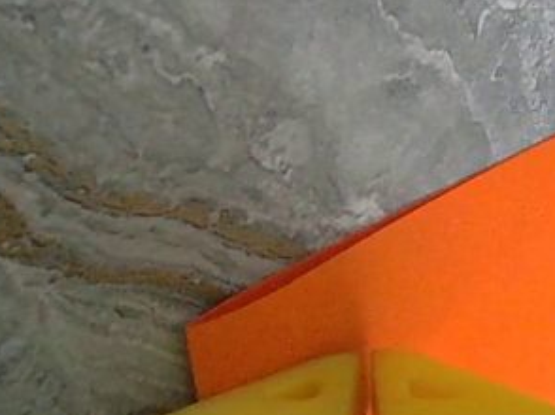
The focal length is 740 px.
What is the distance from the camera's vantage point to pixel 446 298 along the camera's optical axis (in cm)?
10.1

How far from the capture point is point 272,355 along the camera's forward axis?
0.086m

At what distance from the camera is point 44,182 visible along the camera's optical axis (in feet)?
0.215

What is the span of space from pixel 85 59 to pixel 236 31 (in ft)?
0.049

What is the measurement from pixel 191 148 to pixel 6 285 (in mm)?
20

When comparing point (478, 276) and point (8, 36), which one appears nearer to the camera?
point (8, 36)

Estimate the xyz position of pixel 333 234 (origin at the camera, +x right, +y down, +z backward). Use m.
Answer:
(0.007, 0.003, -0.087)

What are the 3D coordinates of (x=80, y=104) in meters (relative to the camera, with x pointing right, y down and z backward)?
(-0.017, -0.009, -0.065)

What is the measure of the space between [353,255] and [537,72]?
0.123ft

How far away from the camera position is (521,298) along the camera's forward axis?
0.112 m

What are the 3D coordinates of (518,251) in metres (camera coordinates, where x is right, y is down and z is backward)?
(0.035, 0.006, -0.108)

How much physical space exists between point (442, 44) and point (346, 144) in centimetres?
1.8

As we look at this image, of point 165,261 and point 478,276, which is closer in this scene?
point 165,261

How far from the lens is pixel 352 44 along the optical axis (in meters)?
0.079

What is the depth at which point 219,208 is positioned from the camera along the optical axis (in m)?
0.077

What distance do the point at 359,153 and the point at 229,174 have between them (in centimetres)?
1.7

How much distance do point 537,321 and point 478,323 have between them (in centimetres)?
1.5

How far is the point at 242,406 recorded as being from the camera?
0.078 m

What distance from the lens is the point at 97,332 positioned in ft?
0.241

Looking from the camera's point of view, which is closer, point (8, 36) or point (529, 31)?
point (8, 36)

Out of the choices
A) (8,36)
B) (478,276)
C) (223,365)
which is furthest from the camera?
(478,276)

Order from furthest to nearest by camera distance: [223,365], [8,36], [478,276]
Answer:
1. [478,276]
2. [223,365]
3. [8,36]

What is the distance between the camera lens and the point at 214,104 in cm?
7.2
